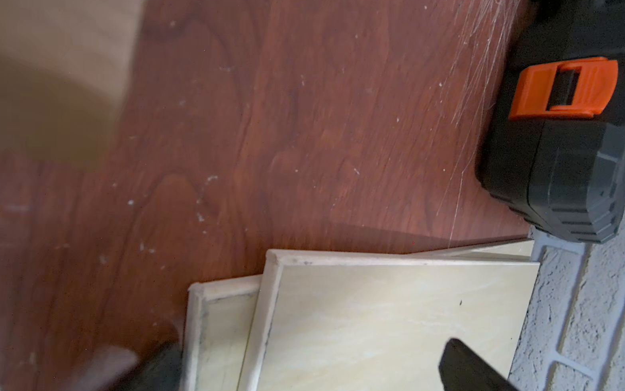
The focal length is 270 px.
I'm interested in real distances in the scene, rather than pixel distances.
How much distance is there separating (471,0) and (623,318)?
1.676ft

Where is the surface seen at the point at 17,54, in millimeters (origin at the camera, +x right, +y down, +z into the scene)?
(-71, -32, 66)

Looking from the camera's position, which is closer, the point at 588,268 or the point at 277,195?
the point at 277,195

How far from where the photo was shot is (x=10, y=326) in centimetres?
7.1

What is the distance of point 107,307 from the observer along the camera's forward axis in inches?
3.30

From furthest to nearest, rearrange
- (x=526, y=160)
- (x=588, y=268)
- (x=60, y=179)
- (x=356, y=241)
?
(x=588, y=268)
(x=526, y=160)
(x=356, y=241)
(x=60, y=179)

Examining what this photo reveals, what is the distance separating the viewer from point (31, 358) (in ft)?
0.244

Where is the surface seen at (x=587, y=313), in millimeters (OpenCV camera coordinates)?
(444, 177, 426)

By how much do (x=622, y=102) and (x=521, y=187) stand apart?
2.90 inches

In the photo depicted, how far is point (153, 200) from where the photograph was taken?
0.290 feet

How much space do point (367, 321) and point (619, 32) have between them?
24.9 centimetres

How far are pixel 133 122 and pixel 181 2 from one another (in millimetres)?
38

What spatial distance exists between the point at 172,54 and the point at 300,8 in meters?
0.055

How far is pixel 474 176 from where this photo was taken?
0.247m

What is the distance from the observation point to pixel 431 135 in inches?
7.38

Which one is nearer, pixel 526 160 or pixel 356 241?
pixel 356 241

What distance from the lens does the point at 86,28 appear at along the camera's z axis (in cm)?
7.3

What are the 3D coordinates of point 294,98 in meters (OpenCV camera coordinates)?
(-0.008, -0.038, 0.115)

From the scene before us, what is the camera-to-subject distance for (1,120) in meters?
0.065

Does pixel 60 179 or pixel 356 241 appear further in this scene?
pixel 356 241

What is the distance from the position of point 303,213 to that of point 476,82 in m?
0.191

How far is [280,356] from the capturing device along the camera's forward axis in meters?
0.114

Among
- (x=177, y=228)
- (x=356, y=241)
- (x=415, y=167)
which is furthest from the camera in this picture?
(x=415, y=167)
